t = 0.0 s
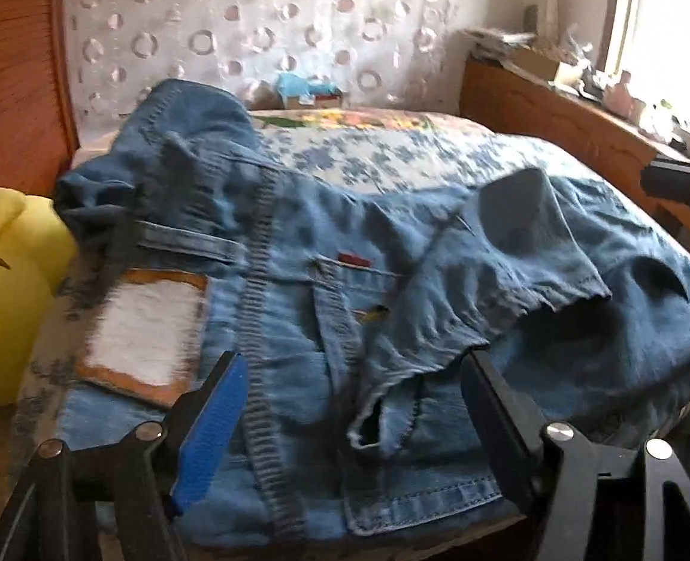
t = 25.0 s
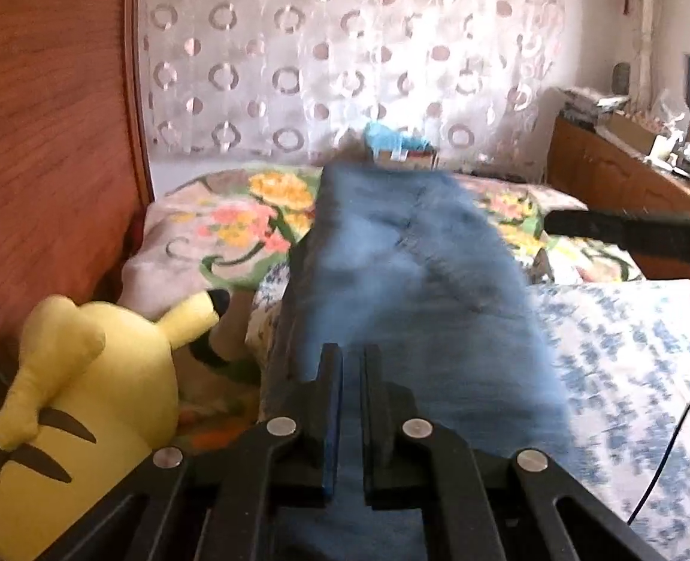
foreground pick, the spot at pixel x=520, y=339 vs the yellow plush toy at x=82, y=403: the spot at pixel x=520, y=339
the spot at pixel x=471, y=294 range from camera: 20.1 centimetres
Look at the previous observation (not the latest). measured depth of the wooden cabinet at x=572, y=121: 129.5 centimetres
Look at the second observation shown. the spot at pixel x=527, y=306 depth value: 20.2 centimetres
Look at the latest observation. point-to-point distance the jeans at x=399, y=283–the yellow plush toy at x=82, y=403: 32.8 centimetres
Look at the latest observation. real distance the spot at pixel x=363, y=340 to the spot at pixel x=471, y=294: 7.5 centimetres
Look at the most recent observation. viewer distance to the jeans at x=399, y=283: 19.8 centimetres
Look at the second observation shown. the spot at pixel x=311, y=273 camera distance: 18.8 centimetres
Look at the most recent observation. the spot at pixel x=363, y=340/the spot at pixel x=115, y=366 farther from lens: the spot at pixel x=115, y=366
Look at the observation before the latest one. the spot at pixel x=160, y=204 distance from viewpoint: 17.2 centimetres
